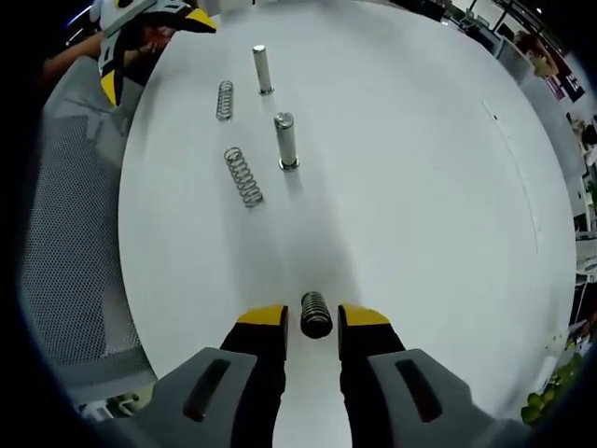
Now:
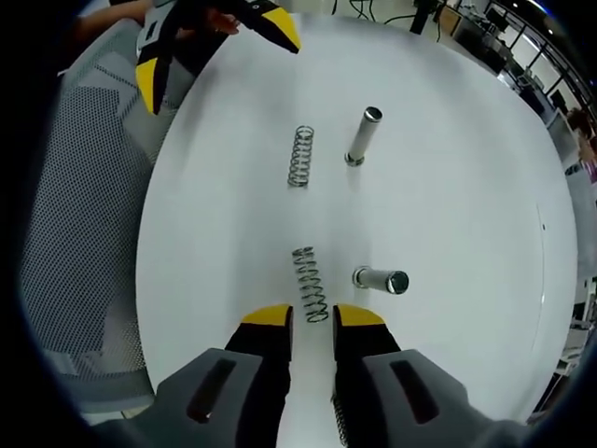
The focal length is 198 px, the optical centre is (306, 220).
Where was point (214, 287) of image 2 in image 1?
[174, 210]
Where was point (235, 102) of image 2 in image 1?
[176, 90]
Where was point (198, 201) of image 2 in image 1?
[158, 157]
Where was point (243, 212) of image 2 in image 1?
[189, 149]
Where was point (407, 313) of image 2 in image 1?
[341, 181]
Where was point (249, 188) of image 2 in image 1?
[191, 133]
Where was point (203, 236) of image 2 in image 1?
[163, 177]
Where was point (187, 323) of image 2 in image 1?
[158, 253]
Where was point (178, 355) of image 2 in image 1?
[155, 293]
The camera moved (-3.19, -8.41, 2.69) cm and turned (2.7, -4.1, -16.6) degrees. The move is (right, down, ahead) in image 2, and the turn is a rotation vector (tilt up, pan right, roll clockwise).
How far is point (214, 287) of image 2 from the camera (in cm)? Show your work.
In image 1: (174, 210)
Lens distortion: too large to triangulate
Depth by eye ≈ 13.0 cm
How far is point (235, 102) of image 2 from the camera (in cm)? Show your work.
In image 1: (176, 90)
Lens distortion: too large to triangulate
Depth by eye ≈ 17.6 cm
